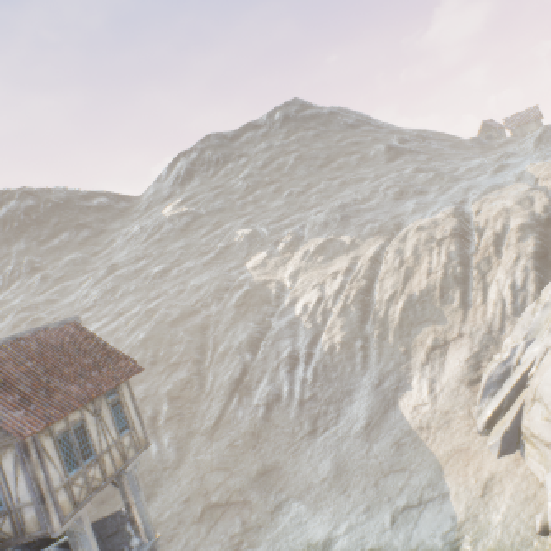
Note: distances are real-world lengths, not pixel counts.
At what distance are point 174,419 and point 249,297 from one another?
694 inches

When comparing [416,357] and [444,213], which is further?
[444,213]

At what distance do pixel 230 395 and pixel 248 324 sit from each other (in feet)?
33.7

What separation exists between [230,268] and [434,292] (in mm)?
33776

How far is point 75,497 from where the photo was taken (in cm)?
1799

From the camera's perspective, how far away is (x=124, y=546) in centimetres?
2114

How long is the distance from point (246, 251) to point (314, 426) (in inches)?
1590

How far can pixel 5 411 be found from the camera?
16.9 metres

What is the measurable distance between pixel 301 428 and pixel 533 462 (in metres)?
17.0

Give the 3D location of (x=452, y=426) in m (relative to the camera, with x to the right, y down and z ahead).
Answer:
(10.74, 8.97, 31.76)

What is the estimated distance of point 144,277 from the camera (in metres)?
78.6

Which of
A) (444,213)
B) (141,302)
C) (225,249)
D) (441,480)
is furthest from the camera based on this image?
(225,249)

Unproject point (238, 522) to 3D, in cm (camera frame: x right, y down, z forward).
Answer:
(-202, 1451, 3296)

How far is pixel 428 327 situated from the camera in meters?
41.0

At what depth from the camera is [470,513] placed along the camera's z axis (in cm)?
2539

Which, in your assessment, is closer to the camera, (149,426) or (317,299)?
(149,426)

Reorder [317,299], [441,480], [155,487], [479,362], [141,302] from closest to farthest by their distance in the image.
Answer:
1. [441,480]
2. [479,362]
3. [155,487]
4. [317,299]
5. [141,302]

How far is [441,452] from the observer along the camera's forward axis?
30461 millimetres

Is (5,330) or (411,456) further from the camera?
(5,330)

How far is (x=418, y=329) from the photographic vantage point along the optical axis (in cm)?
4153

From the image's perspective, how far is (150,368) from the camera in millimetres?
53464

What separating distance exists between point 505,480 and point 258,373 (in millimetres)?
23393

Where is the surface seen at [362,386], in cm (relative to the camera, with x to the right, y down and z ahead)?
(658, 816, 3961)
